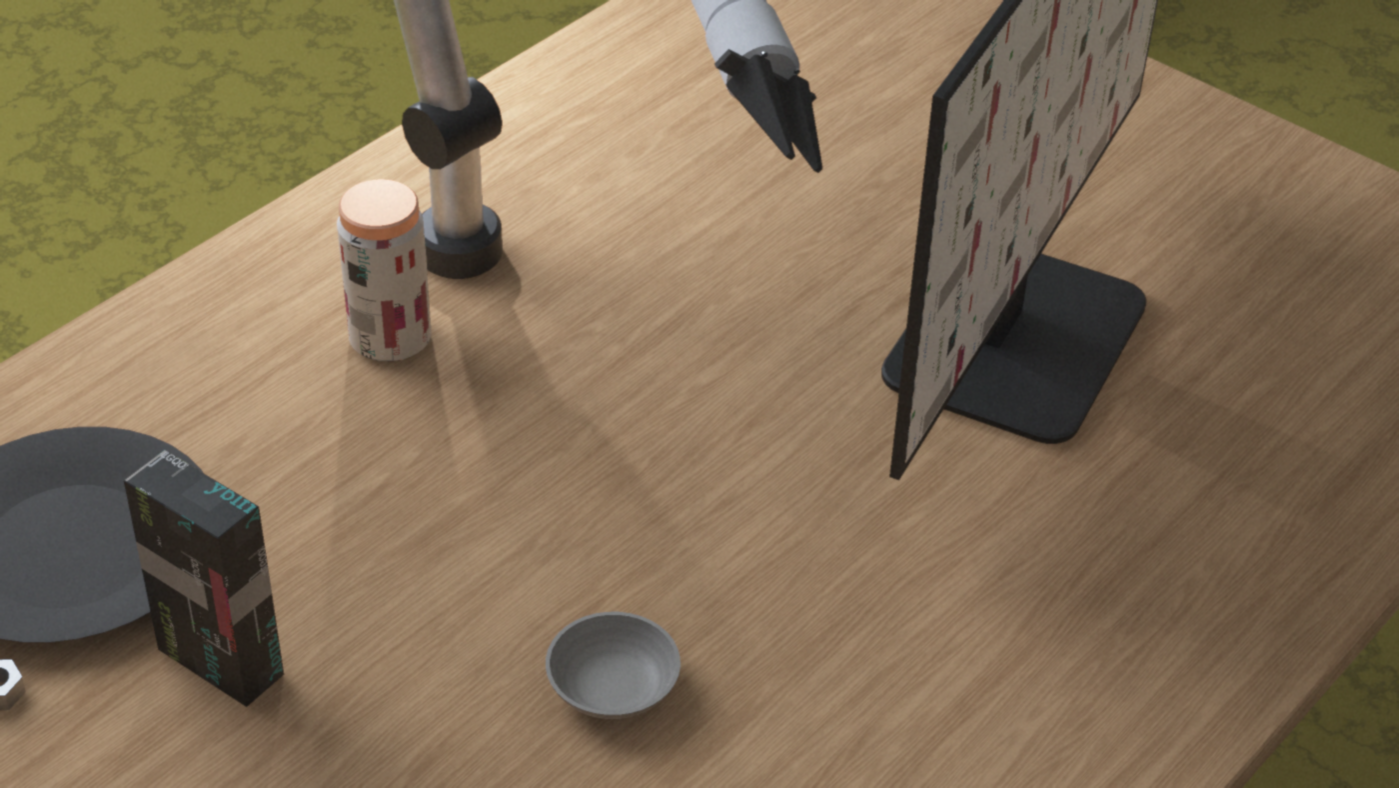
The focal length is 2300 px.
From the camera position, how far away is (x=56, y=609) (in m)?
1.680

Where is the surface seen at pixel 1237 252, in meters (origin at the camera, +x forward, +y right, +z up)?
(2.028, 0.475, 0.125)

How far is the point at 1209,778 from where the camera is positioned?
1.597 meters

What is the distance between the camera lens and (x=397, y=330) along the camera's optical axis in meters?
1.866

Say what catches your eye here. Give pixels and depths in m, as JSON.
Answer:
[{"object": "box", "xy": [206, 576], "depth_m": 1.546}, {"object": "monitor", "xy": [1002, 216], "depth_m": 1.719}]

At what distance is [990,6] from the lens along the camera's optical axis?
2.309 meters

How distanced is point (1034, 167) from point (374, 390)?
0.560m

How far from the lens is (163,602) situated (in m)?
1.610

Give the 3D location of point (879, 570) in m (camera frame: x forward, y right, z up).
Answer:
(1.735, 0.136, -0.133)

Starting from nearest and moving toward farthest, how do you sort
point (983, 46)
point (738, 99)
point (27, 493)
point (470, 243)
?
point (983, 46) < point (738, 99) < point (27, 493) < point (470, 243)

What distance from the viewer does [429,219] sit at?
197.8 cm

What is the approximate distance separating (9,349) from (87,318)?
1.079 meters

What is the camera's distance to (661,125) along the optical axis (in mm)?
2146

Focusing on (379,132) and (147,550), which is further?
(379,132)

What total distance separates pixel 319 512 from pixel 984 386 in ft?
1.790

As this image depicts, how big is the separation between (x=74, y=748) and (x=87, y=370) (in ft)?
1.297

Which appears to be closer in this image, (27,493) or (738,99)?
(738,99)

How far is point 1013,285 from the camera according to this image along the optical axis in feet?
6.017
